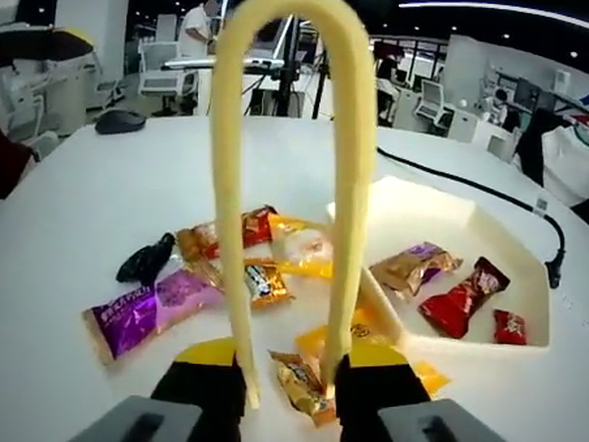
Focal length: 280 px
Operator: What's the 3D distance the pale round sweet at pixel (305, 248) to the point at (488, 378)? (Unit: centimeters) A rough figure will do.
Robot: 15cm
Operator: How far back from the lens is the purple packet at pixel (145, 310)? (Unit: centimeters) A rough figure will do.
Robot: 12cm
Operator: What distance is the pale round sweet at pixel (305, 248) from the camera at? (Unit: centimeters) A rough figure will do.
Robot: 18cm
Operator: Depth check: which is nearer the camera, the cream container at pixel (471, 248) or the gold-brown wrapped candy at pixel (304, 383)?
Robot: the gold-brown wrapped candy
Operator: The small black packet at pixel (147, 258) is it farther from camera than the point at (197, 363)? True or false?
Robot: true
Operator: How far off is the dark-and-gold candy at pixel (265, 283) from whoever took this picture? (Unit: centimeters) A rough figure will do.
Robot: 16cm
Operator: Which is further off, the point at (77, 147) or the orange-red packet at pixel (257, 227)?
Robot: the point at (77, 147)
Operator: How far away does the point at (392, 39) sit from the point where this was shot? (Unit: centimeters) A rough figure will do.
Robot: 459cm
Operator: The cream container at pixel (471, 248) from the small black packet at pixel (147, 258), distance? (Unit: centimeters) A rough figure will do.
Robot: 28cm
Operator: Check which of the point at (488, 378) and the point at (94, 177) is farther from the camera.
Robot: the point at (94, 177)
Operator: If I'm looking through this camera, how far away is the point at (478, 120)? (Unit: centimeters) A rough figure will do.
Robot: 243cm
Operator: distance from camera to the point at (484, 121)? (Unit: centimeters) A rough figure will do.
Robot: 247cm
